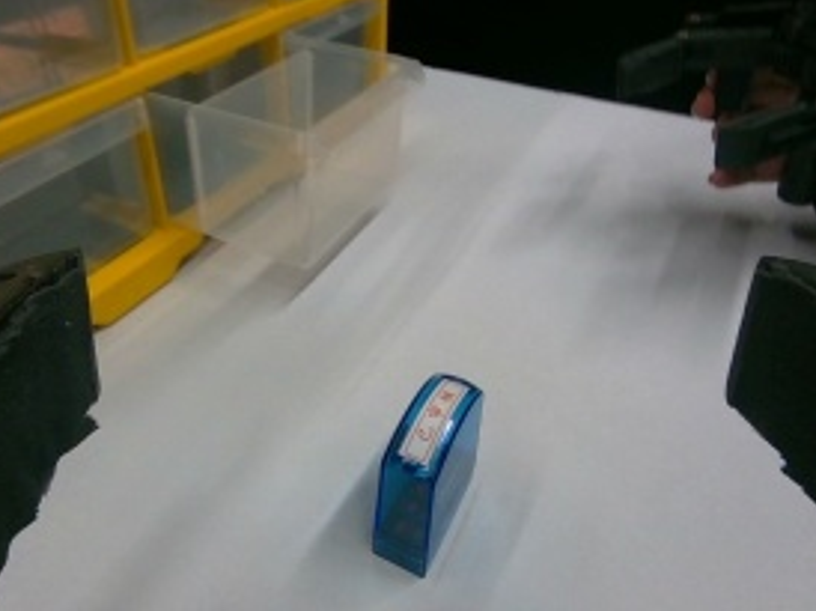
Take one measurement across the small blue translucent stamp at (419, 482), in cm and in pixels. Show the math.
Actual size ~ 6.8 cm
Edge pixels: (387, 555), (464, 383)
Size in pixels = sqrt((464 - 387)**2 + (555 - 383)**2) = 188 px
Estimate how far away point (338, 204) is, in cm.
35.1
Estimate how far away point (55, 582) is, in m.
0.23
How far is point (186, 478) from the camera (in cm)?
26.6
